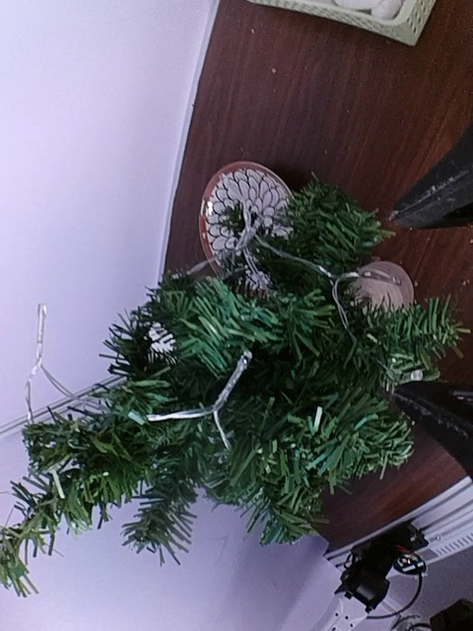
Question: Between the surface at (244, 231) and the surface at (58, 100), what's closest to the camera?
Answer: The surface at (244, 231)

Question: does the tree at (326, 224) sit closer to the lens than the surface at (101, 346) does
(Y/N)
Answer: Y

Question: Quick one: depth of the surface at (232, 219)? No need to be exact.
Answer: 0.26 m

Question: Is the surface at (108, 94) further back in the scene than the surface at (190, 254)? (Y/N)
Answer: N

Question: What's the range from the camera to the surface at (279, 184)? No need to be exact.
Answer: 0.43 m

